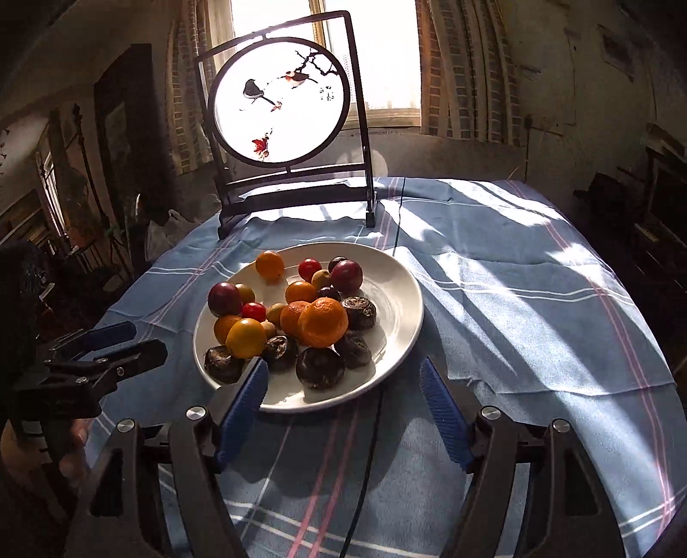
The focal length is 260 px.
Prompt: ok so point (414, 139) and point (463, 182), which one is further away from the camera in this shot
Response: Point (414, 139).

Prompt: Which is nearer to us in this shot, point (412, 159) or point (237, 248)?
Response: Point (237, 248).

Prompt: Which one is closer up, point (150, 244) or point (149, 386)?
Response: Point (149, 386).

Prompt: I need to know: is point (189, 136) over 62 centimetres from the camera? Return a boolean.
Response: True

